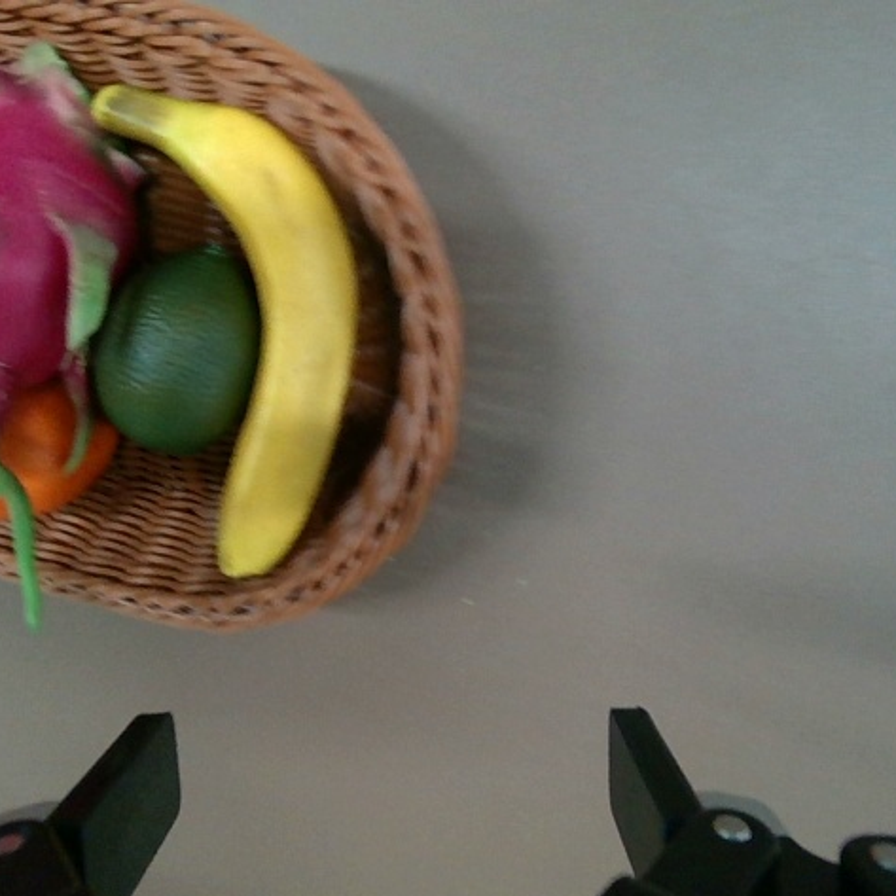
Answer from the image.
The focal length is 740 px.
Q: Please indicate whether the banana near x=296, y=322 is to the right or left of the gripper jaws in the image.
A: Left.
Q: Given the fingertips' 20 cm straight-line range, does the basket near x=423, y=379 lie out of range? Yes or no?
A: No.
